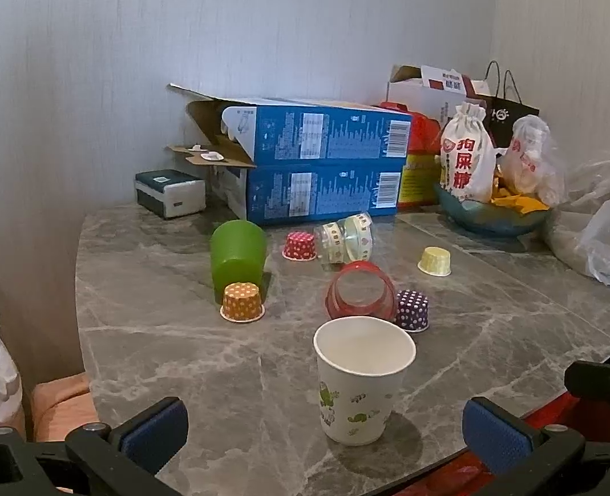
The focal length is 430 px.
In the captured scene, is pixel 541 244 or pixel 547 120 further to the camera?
pixel 547 120

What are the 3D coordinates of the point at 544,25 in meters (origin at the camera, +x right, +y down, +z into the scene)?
(0.662, -0.662, 0.957)

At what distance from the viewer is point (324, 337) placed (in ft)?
0.985

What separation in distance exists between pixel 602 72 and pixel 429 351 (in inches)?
37.83

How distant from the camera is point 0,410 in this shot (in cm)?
55.6

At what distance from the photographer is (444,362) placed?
15.71 inches

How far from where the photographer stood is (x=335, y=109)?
0.693 m

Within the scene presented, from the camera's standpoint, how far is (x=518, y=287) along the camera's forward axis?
1.869 feet

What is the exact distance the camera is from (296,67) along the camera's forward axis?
35.85 inches

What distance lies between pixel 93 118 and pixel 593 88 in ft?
3.869

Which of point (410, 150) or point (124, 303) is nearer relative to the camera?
point (124, 303)

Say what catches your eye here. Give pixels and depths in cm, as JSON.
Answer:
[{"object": "paper cup", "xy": [363, 379], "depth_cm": 26.0}]

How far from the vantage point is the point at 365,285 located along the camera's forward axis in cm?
51.7

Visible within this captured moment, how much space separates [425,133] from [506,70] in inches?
21.29

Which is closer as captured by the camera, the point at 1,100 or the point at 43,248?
the point at 1,100

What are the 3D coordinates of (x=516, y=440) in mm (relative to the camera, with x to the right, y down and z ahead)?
(55, 49, 93)

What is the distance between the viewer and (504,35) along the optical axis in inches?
42.65

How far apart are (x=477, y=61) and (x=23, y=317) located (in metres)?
1.395
